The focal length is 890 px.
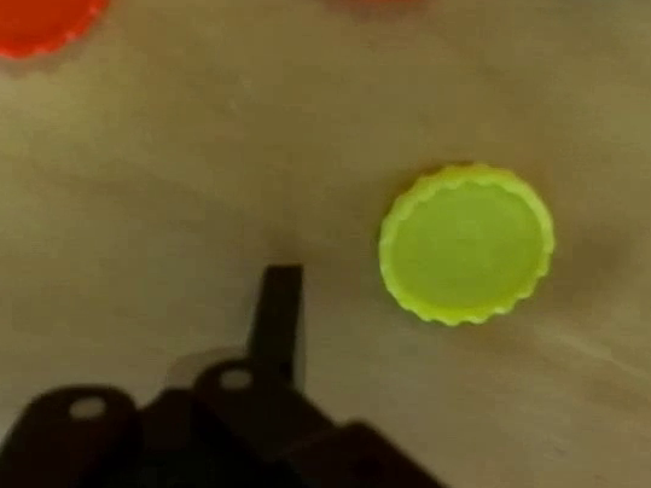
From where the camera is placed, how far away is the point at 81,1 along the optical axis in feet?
0.429

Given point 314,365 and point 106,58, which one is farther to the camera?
point 314,365

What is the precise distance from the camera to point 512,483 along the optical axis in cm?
19.9

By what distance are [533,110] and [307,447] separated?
0.078m

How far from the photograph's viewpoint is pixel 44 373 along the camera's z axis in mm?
174

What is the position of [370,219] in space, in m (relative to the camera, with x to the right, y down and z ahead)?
(0.008, -0.005, 0.160)

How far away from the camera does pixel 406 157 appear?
0.153 m

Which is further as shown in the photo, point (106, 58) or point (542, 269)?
point (542, 269)

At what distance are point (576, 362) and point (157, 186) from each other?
0.301 ft

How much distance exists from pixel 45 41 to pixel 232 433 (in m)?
0.066

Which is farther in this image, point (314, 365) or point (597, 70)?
point (314, 365)

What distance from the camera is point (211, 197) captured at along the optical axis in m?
0.155

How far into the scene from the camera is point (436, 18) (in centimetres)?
14.0

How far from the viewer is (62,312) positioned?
166mm

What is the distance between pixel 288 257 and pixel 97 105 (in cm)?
4.4

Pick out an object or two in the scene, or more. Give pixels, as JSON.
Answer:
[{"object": "yellow ring", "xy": [468, 245]}]

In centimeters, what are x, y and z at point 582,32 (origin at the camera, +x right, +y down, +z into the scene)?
(4.2, -3.5, 14.3)

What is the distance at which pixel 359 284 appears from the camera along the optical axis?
167mm
